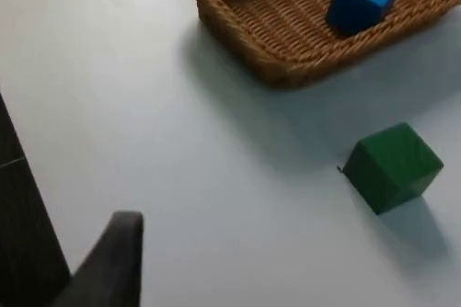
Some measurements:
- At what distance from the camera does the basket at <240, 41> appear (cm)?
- Estimated at 51.4 cm.
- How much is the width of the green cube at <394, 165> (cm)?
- Probably around 6.8 cm.
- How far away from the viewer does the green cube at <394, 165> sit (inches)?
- That's 17.7 in.
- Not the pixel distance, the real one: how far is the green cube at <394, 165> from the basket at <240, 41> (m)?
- 0.168 m or so.
